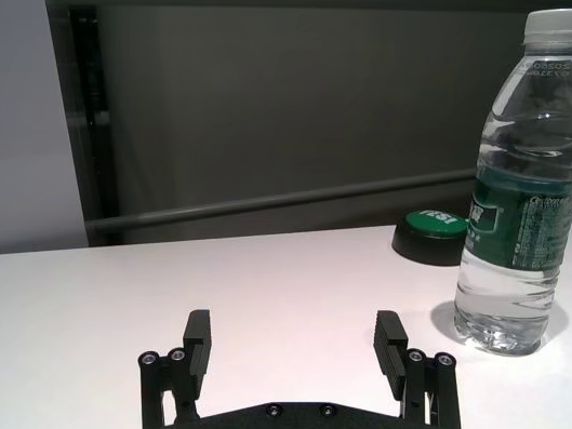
[request] How far is the surface at <427, 196> from the surface at <277, 181> (m)? Tell me briefly.
[reply] roughly 0.430 m
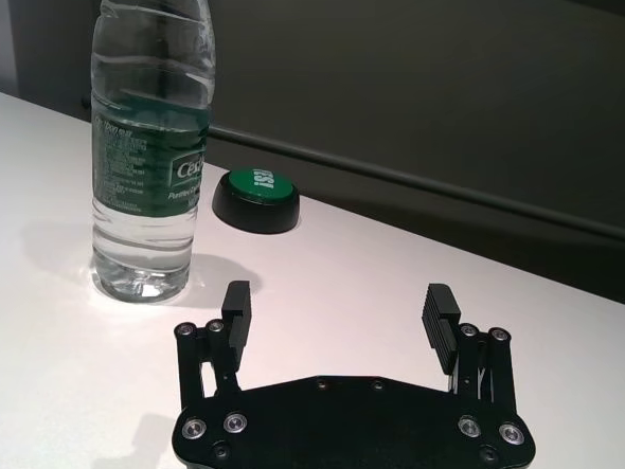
[request] How far is the surface at <66, 260> from the surface at <564, 407> (m)? Tell me briefly.
[reply] roughly 0.370 m
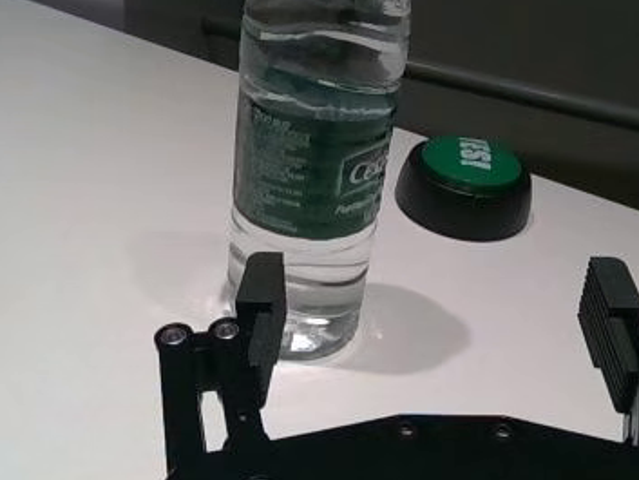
[request] How far is the surface at <292, 100> from the surface at <116, 290> (m)? Tell me briefly.
[reply] roughly 0.156 m
